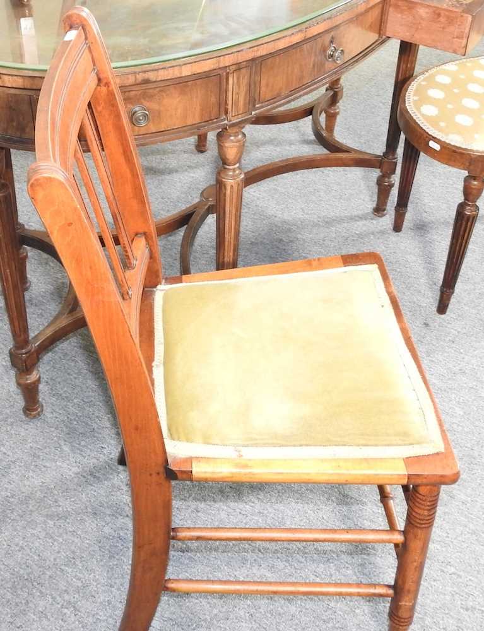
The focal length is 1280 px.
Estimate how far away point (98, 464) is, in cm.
246.8
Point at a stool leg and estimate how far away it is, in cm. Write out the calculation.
Location: (405, 183)
Edges: (397, 231), (411, 142)
Size in the image = sqrt((411 - 397)**2 + (231 - 142)**2) = 90 px
True size ~ 21.2 cm
Distance = focal length * true size / size in the image = 1280 * 21.2 / 90 = 301.5 cm
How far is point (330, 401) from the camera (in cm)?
189.6
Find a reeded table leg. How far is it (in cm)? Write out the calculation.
Location: (393, 126)
Edges: (379, 216), (408, 43)
Size in the image = sqrt((408 - 379)**2 + (216 - 43)**2) = 175 px
True size ~ 40.7 cm
Distance = focal length * true size / size in the image = 1280 * 40.7 / 175 = 297.7 cm
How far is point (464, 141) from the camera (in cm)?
255.9
